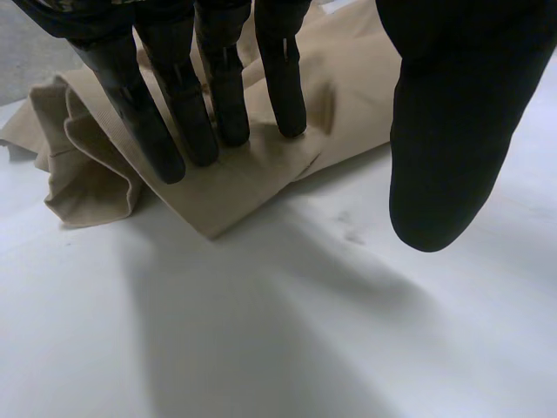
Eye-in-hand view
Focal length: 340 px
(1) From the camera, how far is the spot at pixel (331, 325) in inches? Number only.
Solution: 7.6
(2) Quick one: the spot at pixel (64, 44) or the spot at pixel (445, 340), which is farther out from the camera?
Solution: spot at pixel (64, 44)
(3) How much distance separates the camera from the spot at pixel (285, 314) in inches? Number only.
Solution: 7.9
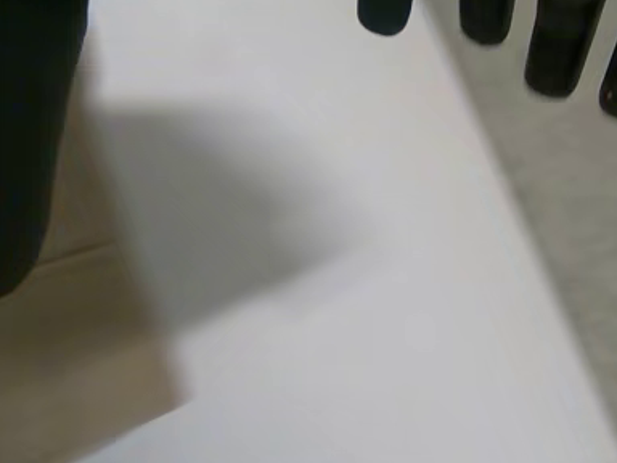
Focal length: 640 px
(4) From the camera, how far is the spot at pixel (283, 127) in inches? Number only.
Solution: 11.9
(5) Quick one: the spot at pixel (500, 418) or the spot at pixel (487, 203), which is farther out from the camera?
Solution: spot at pixel (487, 203)
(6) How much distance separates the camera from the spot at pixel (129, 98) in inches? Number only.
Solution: 9.0
